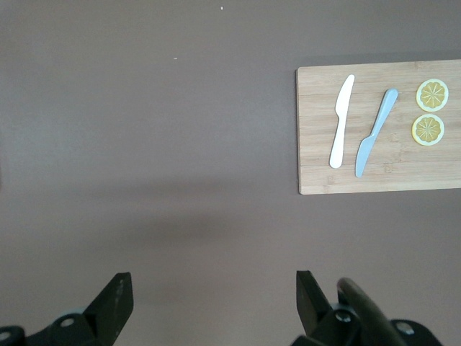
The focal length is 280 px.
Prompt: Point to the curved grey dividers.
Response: I don't see the curved grey dividers anywhere in the frame.

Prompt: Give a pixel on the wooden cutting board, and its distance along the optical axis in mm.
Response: column 317, row 166, 526 mm

